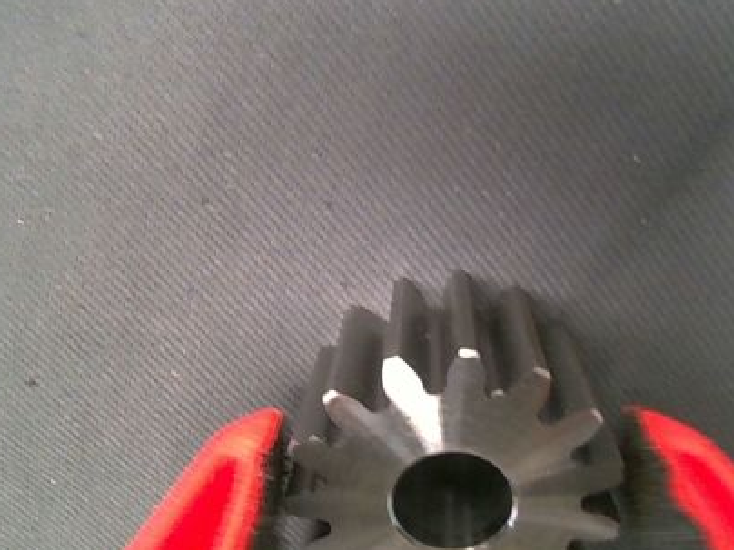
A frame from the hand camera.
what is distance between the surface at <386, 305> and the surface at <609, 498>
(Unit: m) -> 0.04 metres
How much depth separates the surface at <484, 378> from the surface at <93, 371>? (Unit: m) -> 0.03 metres
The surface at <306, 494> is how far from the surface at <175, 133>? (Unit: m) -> 0.05 metres
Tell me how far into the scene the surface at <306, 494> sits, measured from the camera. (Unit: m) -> 0.08 metres
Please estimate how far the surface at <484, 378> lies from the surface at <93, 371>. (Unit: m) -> 0.06 metres
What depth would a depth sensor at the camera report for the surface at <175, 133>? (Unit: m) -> 0.09 metres
